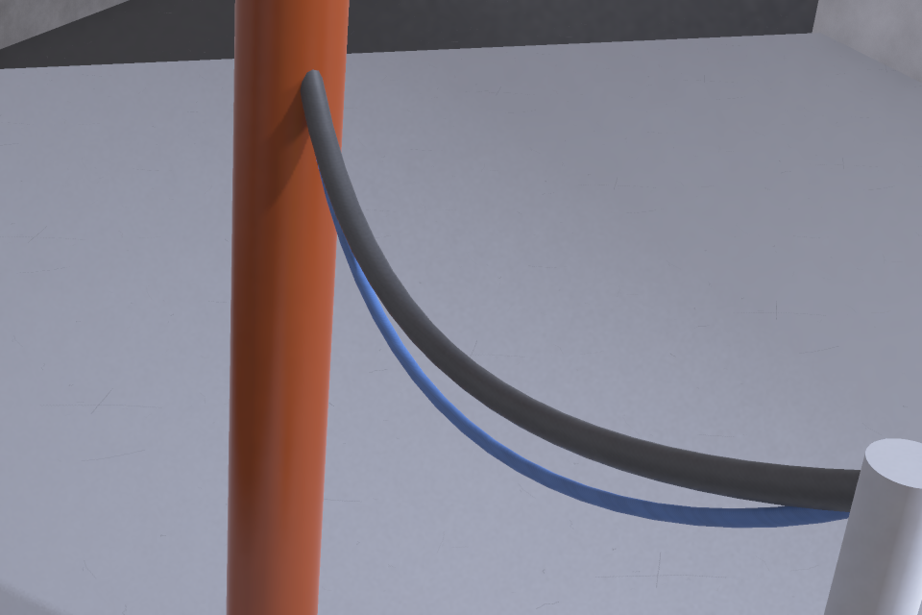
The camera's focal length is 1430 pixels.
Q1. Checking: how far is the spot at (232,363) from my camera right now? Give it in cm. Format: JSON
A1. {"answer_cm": 39.8}

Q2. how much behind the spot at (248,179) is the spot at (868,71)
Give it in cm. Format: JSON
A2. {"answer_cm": 86.2}

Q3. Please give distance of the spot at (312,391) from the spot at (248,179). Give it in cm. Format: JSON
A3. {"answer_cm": 6.5}

